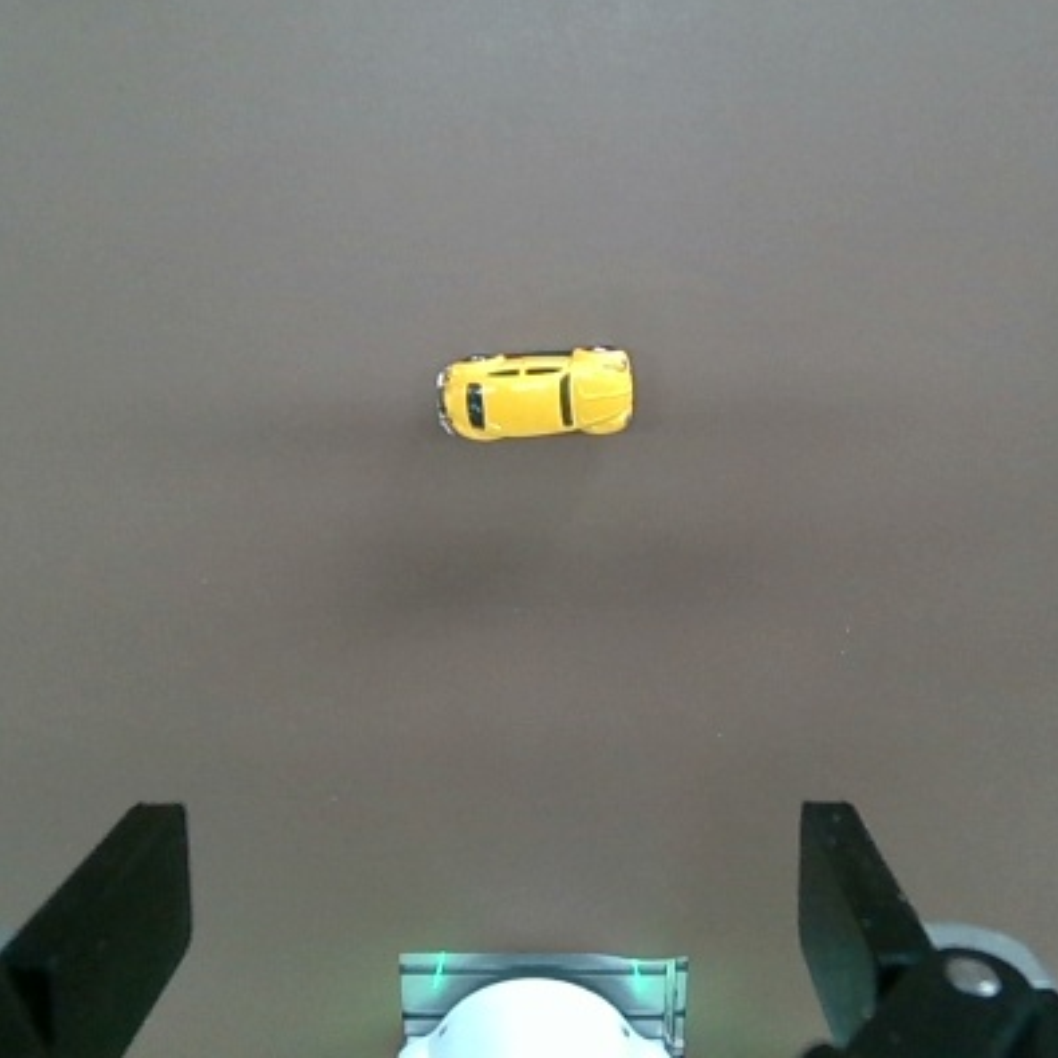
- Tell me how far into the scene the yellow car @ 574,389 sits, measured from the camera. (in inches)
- 22.5 inches
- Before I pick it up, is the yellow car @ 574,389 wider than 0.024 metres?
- yes
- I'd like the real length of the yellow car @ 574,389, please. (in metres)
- 0.107 metres
